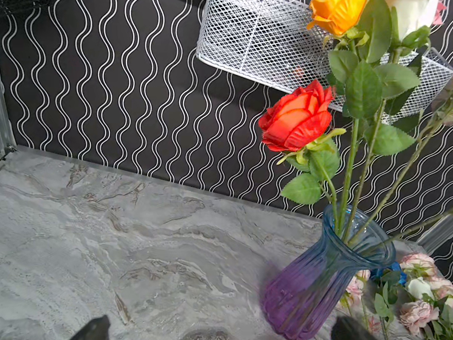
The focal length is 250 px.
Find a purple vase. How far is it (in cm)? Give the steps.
Location: (301, 296)
Opposite edges: (267, 320), (373, 221)
Apparent size = sqrt((373 - 267)^2 + (320 - 221)^2) = 145 px
Real size: about 22.7 cm
Depth = focal length * real size / apparent size = 250 * 22.7 / 145 = 39.1 cm
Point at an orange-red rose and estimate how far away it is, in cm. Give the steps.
Location: (296, 121)
Opposite edges: (284, 96), (314, 140)
Apparent size = sqrt((314 - 284)^2 + (140 - 96)^2) = 53 px
Real size: about 5.1 cm
Depth = focal length * real size / apparent size = 250 * 5.1 / 53 = 24.1 cm
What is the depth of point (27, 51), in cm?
49.2
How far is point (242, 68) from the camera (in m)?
0.379
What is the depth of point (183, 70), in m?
0.525
